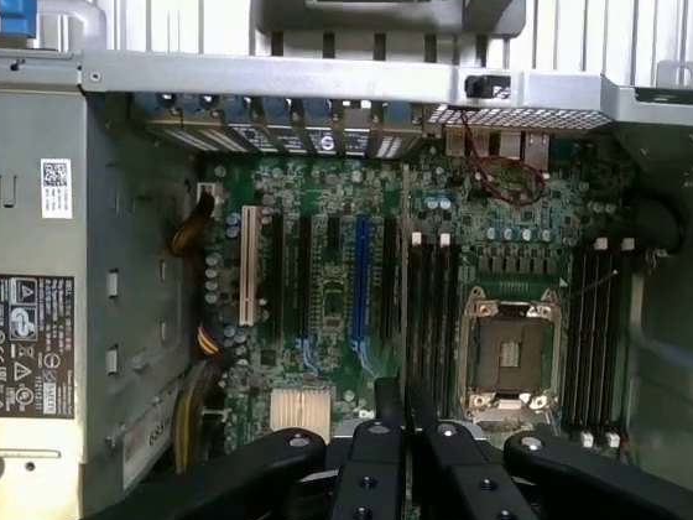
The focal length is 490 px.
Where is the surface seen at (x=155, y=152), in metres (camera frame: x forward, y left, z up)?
(0.287, 0.112, 0.063)

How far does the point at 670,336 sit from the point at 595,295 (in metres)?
0.06

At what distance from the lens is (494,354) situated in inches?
14.41

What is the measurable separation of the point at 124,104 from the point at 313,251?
16.2 centimetres

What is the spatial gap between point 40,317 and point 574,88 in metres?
0.26

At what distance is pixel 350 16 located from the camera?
36.2 cm

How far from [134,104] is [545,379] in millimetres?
332

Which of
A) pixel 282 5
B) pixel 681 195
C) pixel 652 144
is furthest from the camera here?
pixel 282 5

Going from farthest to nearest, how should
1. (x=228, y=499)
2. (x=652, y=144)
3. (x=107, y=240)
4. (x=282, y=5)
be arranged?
(x=282, y=5) → (x=652, y=144) → (x=107, y=240) → (x=228, y=499)

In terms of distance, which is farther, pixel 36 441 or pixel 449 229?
pixel 449 229

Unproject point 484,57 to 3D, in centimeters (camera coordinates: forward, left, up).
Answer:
(37.4, -10.8, 15.8)

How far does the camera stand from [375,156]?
13.63 inches

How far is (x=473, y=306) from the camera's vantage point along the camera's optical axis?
1.193 feet

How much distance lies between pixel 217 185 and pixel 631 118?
266 mm

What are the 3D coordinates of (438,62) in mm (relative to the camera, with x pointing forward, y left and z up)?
(374, -72, 154)

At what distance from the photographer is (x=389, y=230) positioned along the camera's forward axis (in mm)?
355

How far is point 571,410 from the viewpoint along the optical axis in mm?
367

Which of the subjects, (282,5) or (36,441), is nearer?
(36,441)

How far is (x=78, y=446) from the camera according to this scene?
225 millimetres

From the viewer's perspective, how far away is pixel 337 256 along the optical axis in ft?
1.19

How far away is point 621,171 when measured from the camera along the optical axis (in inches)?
14.09

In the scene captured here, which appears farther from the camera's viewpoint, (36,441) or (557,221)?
(557,221)

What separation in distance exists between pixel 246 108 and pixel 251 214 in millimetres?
116
